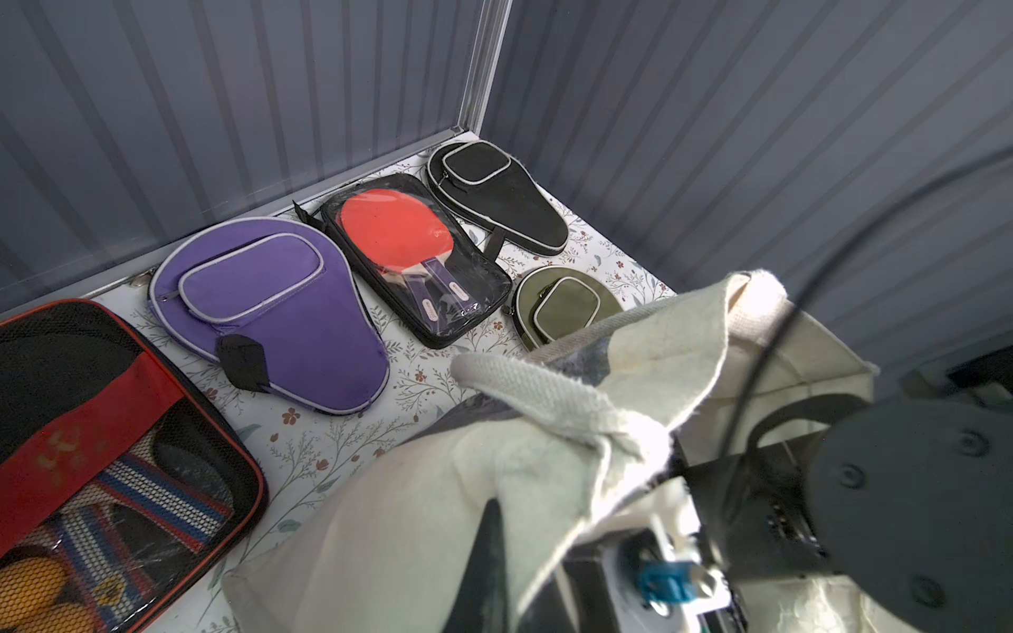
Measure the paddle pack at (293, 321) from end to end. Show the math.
Physical span ≈ 27.9 cm
Edges: (188, 239), (381, 389)
Apparent span = √((381 − 188)² + (389 − 239)²) = 244 px
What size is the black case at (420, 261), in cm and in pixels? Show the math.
Physical span ≈ 27.5 cm
Edges: (348, 188), (480, 322)
Apparent span = √((480 − 348)² + (322 − 188)²) = 188 px
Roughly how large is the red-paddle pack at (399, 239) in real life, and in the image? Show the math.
Physical span ≈ 27.4 cm
Edges: (349, 188), (480, 321)
Apparent span = √((480 − 349)² + (321 − 188)²) = 187 px
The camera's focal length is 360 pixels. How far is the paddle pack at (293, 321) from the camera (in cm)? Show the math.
Depth = focal length × physical span ÷ apparent span = 360 × 27.9 ÷ 244 = 41.2 cm
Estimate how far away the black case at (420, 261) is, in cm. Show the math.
Depth = focal length × physical span ÷ apparent span = 360 × 27.5 ÷ 188 = 52.7 cm
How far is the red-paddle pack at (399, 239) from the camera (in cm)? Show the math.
Depth = focal length × physical span ÷ apparent span = 360 × 27.4 ÷ 187 = 52.7 cm
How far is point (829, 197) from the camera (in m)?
0.53
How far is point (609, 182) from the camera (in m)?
0.71
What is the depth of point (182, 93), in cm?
36.1
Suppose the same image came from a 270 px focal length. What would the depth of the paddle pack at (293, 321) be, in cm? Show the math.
Depth = focal length × physical span ÷ apparent span = 270 × 27.9 ÷ 244 = 30.9 cm
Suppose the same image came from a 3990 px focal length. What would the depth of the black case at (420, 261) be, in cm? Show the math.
Depth = focal length × physical span ÷ apparent span = 3990 × 27.5 ÷ 188 = 583.6 cm
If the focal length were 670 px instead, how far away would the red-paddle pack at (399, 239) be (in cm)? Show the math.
Depth = focal length × physical span ÷ apparent span = 670 × 27.4 ÷ 187 = 98.2 cm
